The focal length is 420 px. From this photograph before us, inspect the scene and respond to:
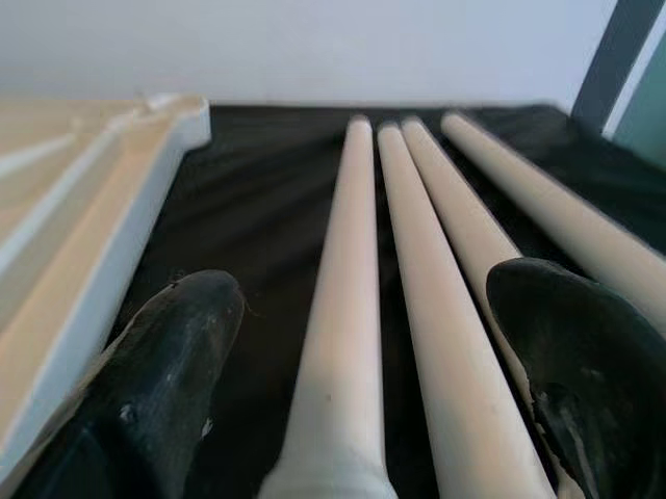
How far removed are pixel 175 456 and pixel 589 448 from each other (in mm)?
64

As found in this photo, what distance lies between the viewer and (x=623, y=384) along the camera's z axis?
0.196ft

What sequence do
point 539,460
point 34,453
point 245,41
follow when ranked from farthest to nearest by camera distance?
point 245,41, point 539,460, point 34,453

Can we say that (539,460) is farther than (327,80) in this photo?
No

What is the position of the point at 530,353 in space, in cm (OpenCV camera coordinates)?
(4.0, 2.2, 8.4)

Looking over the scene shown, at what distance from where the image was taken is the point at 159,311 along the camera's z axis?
2.77 inches

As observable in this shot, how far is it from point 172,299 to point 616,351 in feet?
0.238

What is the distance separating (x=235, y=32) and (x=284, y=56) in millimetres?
62

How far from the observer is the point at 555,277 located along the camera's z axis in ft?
0.263

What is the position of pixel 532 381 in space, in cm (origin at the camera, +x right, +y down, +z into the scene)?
(4.0, 2.8, 8.4)

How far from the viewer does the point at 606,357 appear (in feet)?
0.210

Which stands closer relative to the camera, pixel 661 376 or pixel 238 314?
pixel 661 376

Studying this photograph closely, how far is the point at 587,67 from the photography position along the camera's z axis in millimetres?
599

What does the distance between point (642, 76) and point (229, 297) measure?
78.1 cm

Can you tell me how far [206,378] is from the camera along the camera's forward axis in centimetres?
7.5

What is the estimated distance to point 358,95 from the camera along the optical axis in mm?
555

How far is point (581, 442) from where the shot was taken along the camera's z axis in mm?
66

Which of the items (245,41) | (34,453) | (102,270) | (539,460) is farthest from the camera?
(245,41)

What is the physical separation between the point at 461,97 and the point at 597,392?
584 millimetres

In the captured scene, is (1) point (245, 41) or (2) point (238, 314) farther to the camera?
(1) point (245, 41)

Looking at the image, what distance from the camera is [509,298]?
90mm

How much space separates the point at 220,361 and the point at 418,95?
0.555 m

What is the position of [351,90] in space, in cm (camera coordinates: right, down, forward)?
(2.3, -20.1, 54.9)
